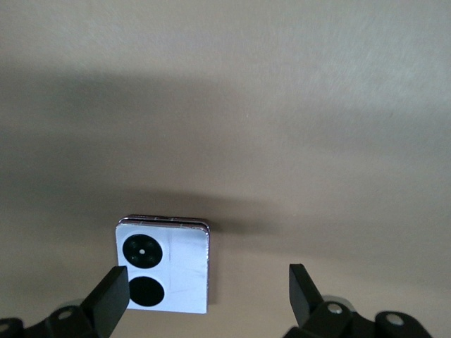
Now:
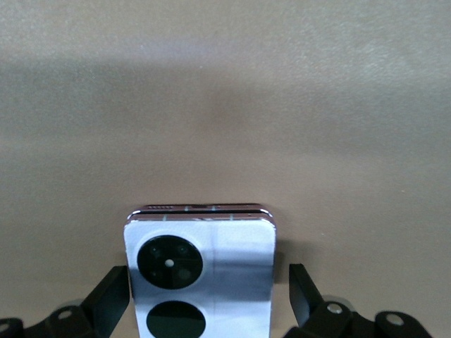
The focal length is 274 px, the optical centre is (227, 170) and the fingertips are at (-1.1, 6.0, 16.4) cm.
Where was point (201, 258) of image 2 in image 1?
[162, 250]
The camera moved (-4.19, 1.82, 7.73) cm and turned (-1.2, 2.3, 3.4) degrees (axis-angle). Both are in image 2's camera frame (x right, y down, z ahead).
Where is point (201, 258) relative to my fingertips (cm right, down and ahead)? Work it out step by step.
In image 1: (162, 250)
Lens distortion: small
With the camera's turn undone = (162, 250) rotated by (1.2, -2.3, -3.4) degrees = (155, 249)
Disparity in x = 155 − 201 = -46 px
Pixels from centre = 155 − 227 = -72 px
Depth = (focal length × move right − pixels from centre × move ahead) ÷ disparity = (274 × (-4.19) − (-72) × 7.73) ÷ (-46) = (-1148.06 − (-556.56)) ÷ (-46) = -591.5 ÷ (-46) = 12.9 cm
Right of the camera = (x − centre x) × depth ÷ focal length = (201 − 227) × 12.9 ÷ 274 = -1.2 cm
Down from the camera = (y − centre y) × depth ÷ focal length = (258 − 170) × 12.9 ÷ 274 = 4.1 cm
From the fingertips = (right, down, depth) − fingertips = (-1.2, 4.1, 12.9) − (-1.1, 6.0, 16.4) = (-0.1, -1.9, -3.5) cm
Between the fingers? no
